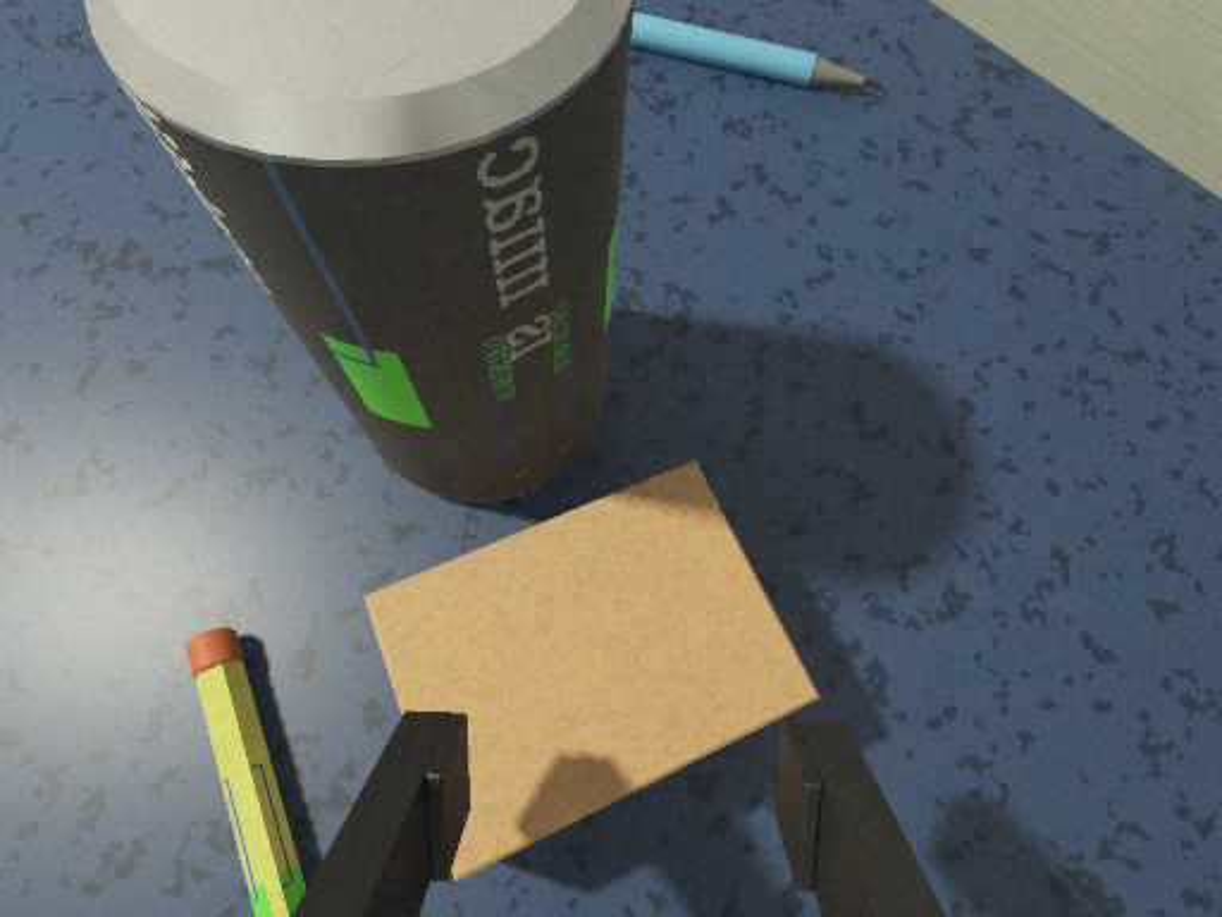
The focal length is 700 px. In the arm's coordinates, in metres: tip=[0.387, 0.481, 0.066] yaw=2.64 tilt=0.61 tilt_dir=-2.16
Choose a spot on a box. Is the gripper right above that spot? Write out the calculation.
Box: pixel (590, 655)
Where the gripper would land, going straight down: (615, 760)
Error right in the picture ≈ -0.005 m
Error up in the picture ≈ 0.019 m
Picture right, in the arm's axes = (cos(yaw), sin(yaw)) = (cos(2.64), sin(2.64)) = (-0.877, 0.481)
Picture up, in the arm's axes = (-sin(yaw), cos(yaw)) = (-0.481, -0.877)
Move = error right * picture right + error up * picture up = -0.005 * (-0.877, 0.481) + 0.019 * (-0.481, -0.877) = (-0.005, -0.019) m
New position = tip + move = (0.387, 0.481) + (-0.005, -0.019) = (0.382, 0.462) m
Length of the move = sqrt((-0.005)^2 + (-0.019)^2) = 0.01965 m
Lined up (within 0.02 m)? 0.01965 < 0.02, so yes
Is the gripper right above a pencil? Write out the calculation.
Pencil: pixel (247, 774)
Where the gripper would land, going straight down: (615, 760)
Error right in the picture ≈ -0.077 m
Error up in the picture ≈ -0.005 m
Picture right, in the arm's axes = (cos(yaw), sin(yaw)) = (cos(2.64), sin(2.64)) = (-0.877, 0.481)
Picture up, in the arm's axes = (-sin(yaw), cos(yaw)) = (-0.481, -0.877)
Move = error right * picture right + error up * picture up = -0.077 * (-0.877, 0.481) + (-0.005) * (-0.481, -0.877) = (0.070, -0.033) m
New position = tip + move = (0.387, 0.481) + (0.070, -0.033) = (0.457, 0.448) m
Length of the move = sqrt(0.070^2 + (-0.033)^2) = 0.077 m
Lined up (within 0.02 m)? 0.077 >= 0.02, so no
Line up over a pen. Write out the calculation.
Pen: pixel (741, 53)
Where the gripper would land, going straight down: (615, 760)
Error right in the picture ≈ 0.041 m
Error up in the picture ≈ 0.223 m
Picture right, in the arm's axes = (cos(yaw), sin(yaw)) = (cos(2.64), sin(2.64)) = (-0.877, 0.481)
Picture up, in the arm's axes = (-sin(yaw), cos(yaw)) = (-0.481, -0.877)
Move = error right * picture right + error up * picture up = 0.041 * (-0.877, 0.481) + 0.223 * (-0.481, -0.877) = (-0.143, -0.176) m
New position = tip + move = (0.387, 0.481) + (-0.143, -0.176) = (0.244, 0.305) m
Length of the move = sqrt((-0.143)^2 + (-0.176)^2) = 0.227 m
Lined up already (within 0.02 m)? 0.227 >= 0.02, so no
